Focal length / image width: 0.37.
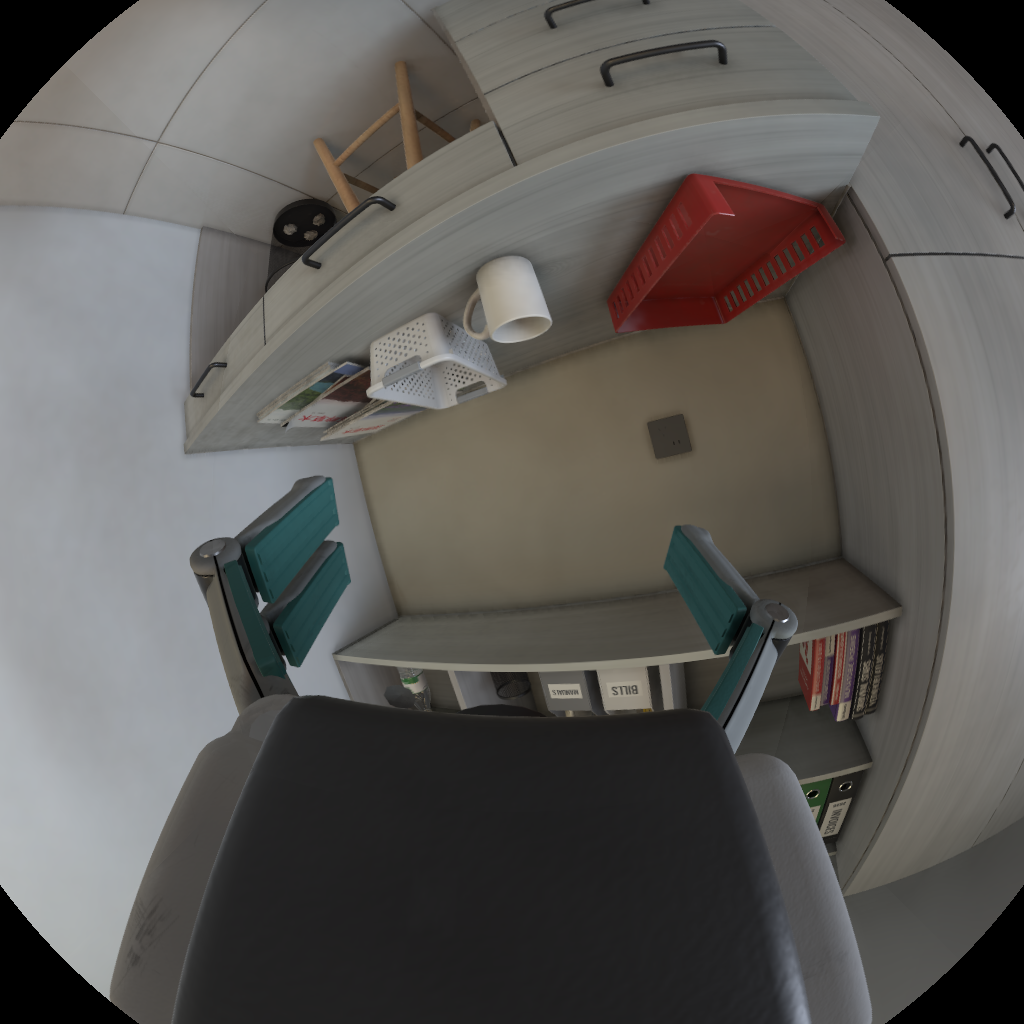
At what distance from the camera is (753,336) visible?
67.0cm

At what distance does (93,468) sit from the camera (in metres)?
0.453

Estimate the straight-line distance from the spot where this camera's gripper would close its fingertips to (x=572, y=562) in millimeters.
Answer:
834

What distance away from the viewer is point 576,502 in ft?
3.001

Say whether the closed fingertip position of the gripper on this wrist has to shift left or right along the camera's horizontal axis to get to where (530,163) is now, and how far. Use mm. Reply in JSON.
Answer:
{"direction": "right", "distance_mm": 20}

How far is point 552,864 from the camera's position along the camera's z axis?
0.042 ft

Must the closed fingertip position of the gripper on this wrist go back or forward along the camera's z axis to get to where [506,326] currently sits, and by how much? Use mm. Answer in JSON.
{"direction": "forward", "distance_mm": 341}

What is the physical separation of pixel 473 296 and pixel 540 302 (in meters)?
0.101

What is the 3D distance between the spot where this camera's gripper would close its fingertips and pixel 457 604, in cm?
103.5

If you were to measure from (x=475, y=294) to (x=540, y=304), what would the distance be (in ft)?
0.330

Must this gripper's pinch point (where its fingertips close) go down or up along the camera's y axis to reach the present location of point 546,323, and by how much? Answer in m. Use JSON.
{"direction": "up", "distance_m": 0.253}

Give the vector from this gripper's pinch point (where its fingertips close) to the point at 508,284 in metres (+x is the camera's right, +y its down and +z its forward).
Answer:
(-0.002, -0.282, 0.269)

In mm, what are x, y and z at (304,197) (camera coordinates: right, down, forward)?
(-632, -958, 759)

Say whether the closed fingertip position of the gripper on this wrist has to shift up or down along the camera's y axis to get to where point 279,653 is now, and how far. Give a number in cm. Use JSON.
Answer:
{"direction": "down", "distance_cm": 3.2}

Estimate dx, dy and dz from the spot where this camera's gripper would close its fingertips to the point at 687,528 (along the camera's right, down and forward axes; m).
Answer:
(0.064, -0.004, -0.008)

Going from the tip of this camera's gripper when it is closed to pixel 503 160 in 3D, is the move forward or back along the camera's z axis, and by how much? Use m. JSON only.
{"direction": "forward", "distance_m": 0.146}

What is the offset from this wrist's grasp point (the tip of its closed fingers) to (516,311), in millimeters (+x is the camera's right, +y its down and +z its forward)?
(8, -243, 270)

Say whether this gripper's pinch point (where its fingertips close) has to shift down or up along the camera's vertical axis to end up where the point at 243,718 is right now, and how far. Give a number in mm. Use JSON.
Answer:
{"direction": "down", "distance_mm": 19}

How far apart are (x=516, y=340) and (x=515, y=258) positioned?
11.3 cm

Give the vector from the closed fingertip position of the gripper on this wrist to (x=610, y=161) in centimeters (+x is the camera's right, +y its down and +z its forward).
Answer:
(9.7, -34.6, 11.5)
